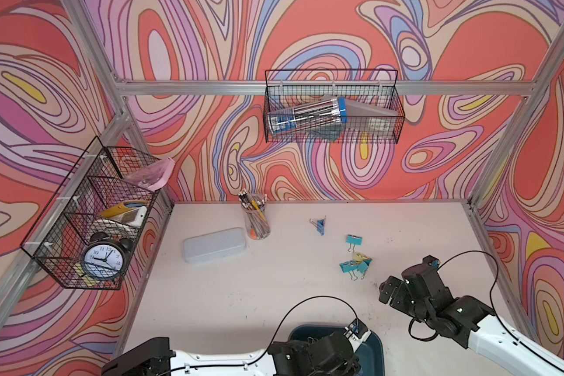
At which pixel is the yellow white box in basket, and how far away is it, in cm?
(132, 212), 75.9 cm
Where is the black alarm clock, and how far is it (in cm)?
(104, 259), 69.0 cm
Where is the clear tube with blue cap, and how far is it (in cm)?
(331, 112), 79.4 cm
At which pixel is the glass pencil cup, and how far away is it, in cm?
(257, 219), 105.4 cm
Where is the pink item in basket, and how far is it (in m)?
(153, 176), 0.785 m
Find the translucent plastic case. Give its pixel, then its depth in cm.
(214, 245), 108.6 cm
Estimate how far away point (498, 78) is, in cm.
91.2
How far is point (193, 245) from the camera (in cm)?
108.0
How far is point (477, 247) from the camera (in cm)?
110.2
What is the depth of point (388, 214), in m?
1.18
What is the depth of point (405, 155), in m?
1.12
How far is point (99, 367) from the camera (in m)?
0.86
